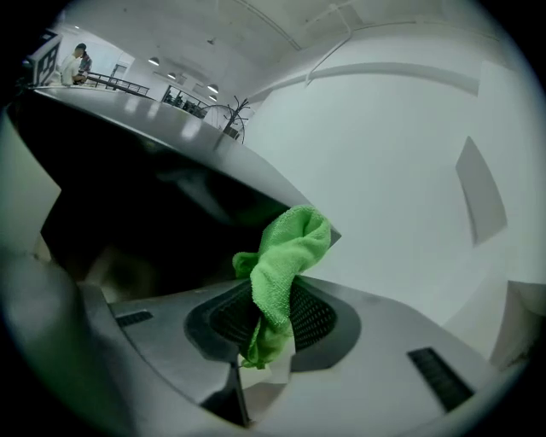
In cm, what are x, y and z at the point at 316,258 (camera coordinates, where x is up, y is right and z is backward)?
(-3.5, 3.4, -10.0)

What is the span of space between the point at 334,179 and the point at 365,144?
19.6cm

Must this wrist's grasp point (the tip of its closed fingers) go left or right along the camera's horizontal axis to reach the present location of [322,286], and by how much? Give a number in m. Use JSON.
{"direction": "right", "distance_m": 0.038}

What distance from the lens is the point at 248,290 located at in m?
0.083

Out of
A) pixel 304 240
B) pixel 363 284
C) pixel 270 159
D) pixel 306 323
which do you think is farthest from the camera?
pixel 270 159

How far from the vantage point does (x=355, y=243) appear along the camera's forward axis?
37.2cm

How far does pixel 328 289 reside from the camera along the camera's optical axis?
7.1cm

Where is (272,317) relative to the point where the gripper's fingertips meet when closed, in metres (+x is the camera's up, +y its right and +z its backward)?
(-0.023, 0.005, 0.025)

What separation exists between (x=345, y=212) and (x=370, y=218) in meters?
0.091

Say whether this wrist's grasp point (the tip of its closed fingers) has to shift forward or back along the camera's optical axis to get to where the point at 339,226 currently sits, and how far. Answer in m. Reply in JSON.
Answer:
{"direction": "forward", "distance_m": 0.323}

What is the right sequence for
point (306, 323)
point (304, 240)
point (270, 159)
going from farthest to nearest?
1. point (270, 159)
2. point (304, 240)
3. point (306, 323)

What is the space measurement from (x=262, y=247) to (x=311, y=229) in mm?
45

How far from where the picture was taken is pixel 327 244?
101 mm

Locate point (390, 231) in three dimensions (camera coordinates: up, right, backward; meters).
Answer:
(-0.048, 0.335, -0.301)

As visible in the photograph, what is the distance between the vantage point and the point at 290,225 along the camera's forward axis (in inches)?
4.15

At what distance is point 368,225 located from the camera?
13.97 inches

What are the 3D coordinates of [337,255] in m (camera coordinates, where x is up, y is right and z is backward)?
(-0.136, 0.210, -0.401)

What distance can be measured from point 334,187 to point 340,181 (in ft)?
0.110

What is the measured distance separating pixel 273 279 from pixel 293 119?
1.092m

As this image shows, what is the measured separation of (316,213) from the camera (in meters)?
0.107

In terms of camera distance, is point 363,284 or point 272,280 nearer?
point 272,280

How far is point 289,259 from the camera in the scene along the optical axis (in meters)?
0.093

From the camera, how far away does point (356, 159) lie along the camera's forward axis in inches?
17.26

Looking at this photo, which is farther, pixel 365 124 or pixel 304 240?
pixel 365 124

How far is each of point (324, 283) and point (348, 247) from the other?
1.215 feet

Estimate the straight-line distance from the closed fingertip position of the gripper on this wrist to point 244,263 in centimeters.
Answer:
2.3
